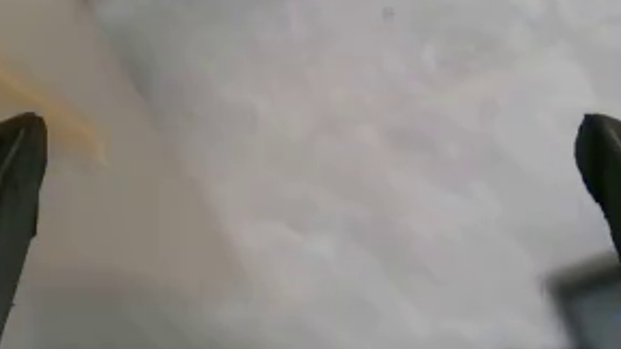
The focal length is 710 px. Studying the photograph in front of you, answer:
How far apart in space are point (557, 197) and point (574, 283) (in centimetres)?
9.7

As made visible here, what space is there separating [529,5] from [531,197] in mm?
237

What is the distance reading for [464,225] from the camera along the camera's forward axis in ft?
2.695

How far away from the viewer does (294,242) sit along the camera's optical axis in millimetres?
835

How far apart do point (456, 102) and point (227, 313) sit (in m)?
0.369

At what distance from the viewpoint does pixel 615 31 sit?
84.8 centimetres

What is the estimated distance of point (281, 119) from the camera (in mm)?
868

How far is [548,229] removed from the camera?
2.661 feet

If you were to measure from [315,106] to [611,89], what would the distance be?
0.344 metres

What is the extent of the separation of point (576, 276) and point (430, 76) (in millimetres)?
282

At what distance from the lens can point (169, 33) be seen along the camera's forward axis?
90.4 cm

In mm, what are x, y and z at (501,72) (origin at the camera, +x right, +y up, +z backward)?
(228, 123, -852)

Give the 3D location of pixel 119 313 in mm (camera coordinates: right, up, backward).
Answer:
(-228, -167, -839)

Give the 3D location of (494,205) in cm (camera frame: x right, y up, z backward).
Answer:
(21.1, -3.5, -82.2)

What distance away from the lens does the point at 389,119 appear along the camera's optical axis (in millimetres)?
855

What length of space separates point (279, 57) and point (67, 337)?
43.0 cm

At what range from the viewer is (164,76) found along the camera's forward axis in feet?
2.933

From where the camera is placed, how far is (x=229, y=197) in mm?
855
